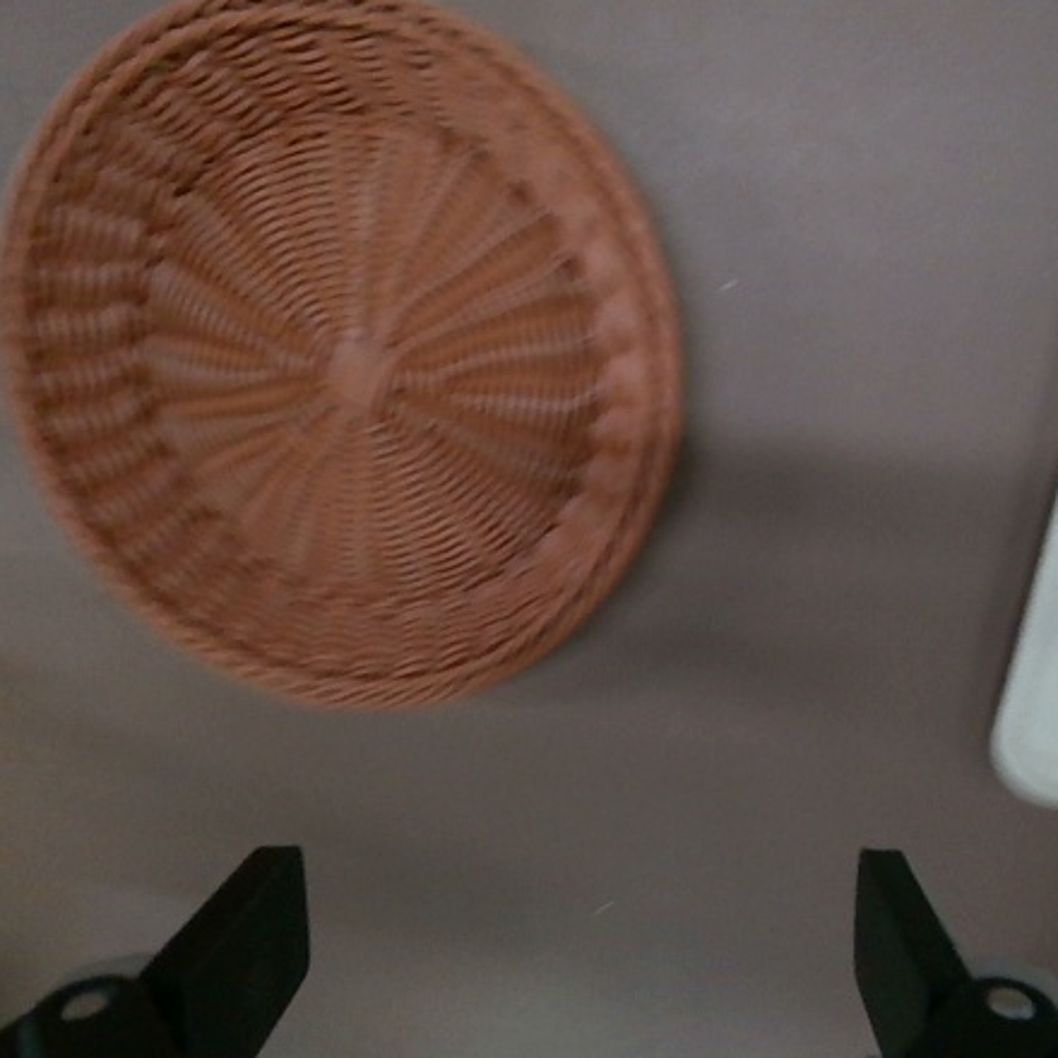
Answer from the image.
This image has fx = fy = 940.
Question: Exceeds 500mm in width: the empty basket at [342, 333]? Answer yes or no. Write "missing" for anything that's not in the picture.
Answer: no

